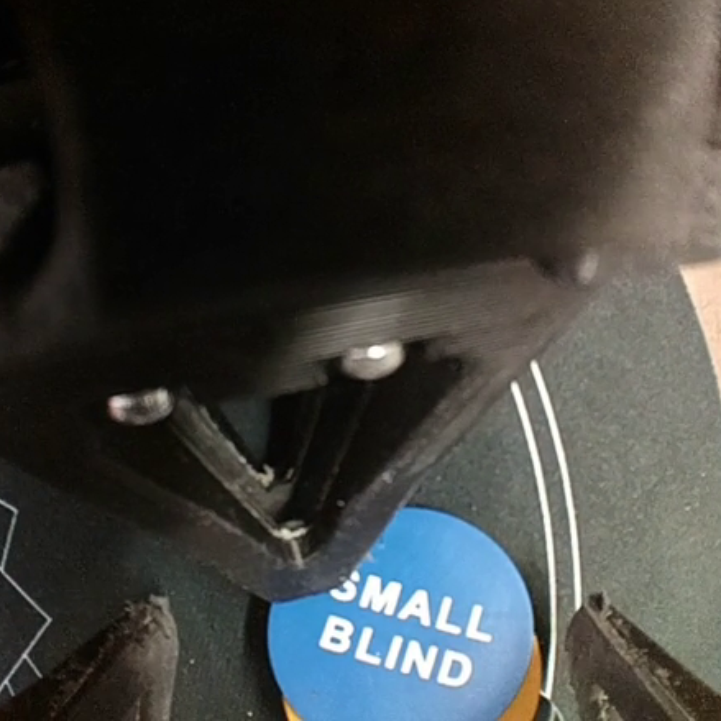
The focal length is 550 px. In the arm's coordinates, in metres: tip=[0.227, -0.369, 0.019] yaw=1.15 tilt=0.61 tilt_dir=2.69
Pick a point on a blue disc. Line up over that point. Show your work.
Blue disc: pixel (403, 624)
Spot straight below the gripper: (370, 626)
Offset right in the picture ≈ 0.006 m
Offset up in the picture ≈ 0.002 m
Picture right, in the arm's axes = (cos(yaw), sin(yaw)) = (cos(1.15), sin(1.15)) = (0.408, 0.913)
Picture up, in the arm's axes = (-sin(yaw), cos(yaw)) = (-0.913, 0.408)
Move = offset right · picture right + offset up · picture up = 0.006 · (0.408, 0.913) + 0.002 · (-0.913, 0.408) = (0.001, 0.006) m
Goal = tip + move = (0.227, -0.369) + (0.001, 0.006) = (0.228, -0.363) m
Distance to move = √(0.001² + 0.006²) = 0.006 m
Lined up already (within 0.02 m)? 0.006 < 0.02, so yes
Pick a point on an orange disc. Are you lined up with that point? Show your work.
Orange disc: pixel (534, 687)
Spot straight below the gripper: (370, 626)
Offset right in the picture ≈ 0.031 m
Offset up in the picture ≈ -0.013 m
Picture right, in the arm's axes = (cos(yaw), sin(yaw)) = (cos(1.15), sin(1.15)) = (0.408, 0.913)
Picture up, in the arm's axes = (-sin(yaw), cos(yaw)) = (-0.913, 0.408)
Move = offset right · picture right + offset up · picture up = 0.031 · (0.408, 0.913) + (-0.013) · (-0.913, 0.408) = (0.025, 0.023) m
Goal = tip + move = (0.227, -0.369) + (0.025, 0.023) = (0.252, -0.346) m
Distance to move = √(0.025² + 0.023²) = 0.034 m
Lined up (within 0.02 m)? 0.034 ≥ 0.02, so no
